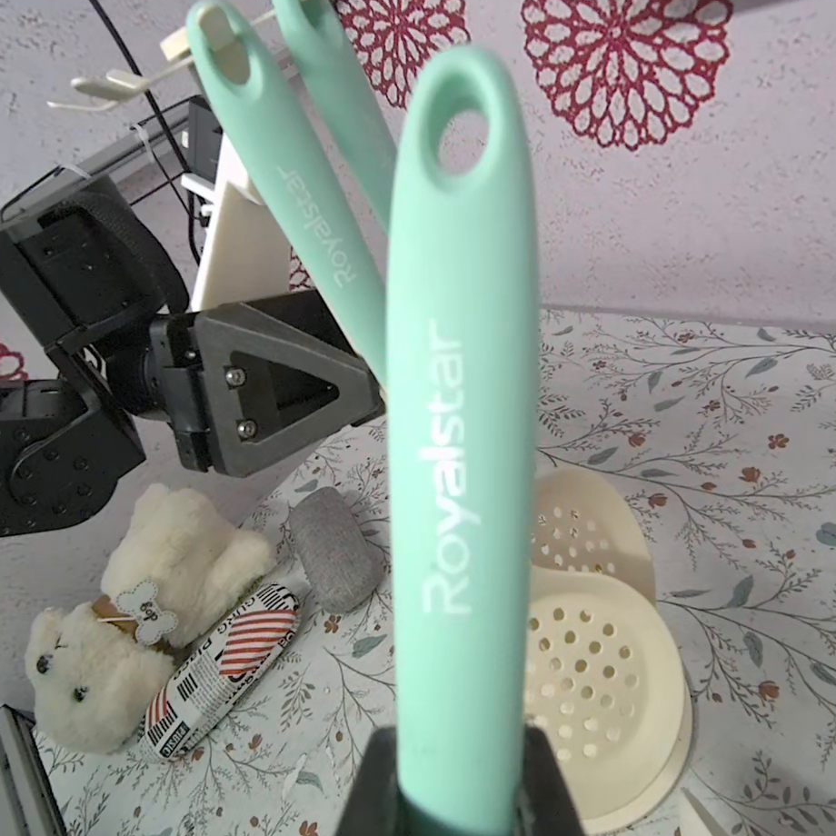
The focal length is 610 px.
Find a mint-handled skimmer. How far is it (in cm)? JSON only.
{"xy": [462, 239], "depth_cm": 6.3}
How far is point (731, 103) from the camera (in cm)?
55.1
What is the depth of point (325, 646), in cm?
54.8
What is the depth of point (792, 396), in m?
0.539
